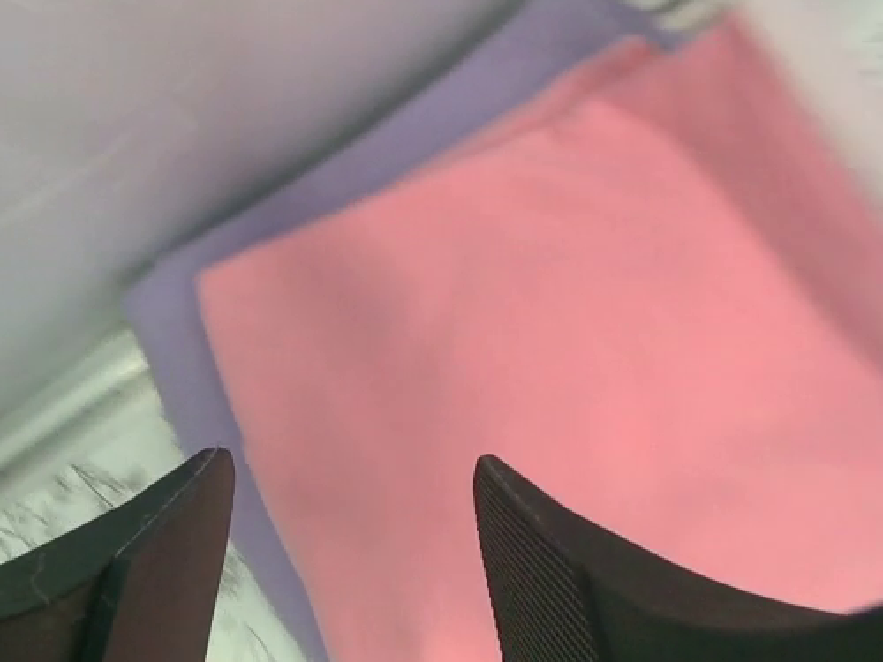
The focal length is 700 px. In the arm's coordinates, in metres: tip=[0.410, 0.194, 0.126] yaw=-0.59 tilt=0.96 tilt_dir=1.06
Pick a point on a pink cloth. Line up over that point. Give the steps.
Pink cloth: pixel (659, 248)
Going straight down, the gripper lands at: (374, 461)
Offset right in the picture ≈ 0.087 m
Offset up in the picture ≈ 0.066 m
Picture right, in the arm's axes = (cos(yaw), sin(yaw)) = (cos(-0.59), sin(-0.59)) = (0.831, -0.556)
Picture up, in the arm's axes = (-sin(yaw), cos(yaw)) = (0.556, 0.831)
Move = offset right · picture right + offset up · picture up = 0.087 · (0.831, -0.556) + 0.066 · (0.556, 0.831) = (0.109, 0.006) m
Goal = tip + move = (0.410, 0.194) + (0.109, 0.006) = (0.519, 0.200) m
Length of the move = √(0.109² + 0.006²) = 0.109 m
Lined up before moving (within 0.02 m)? 0.109 ≥ 0.02, so no
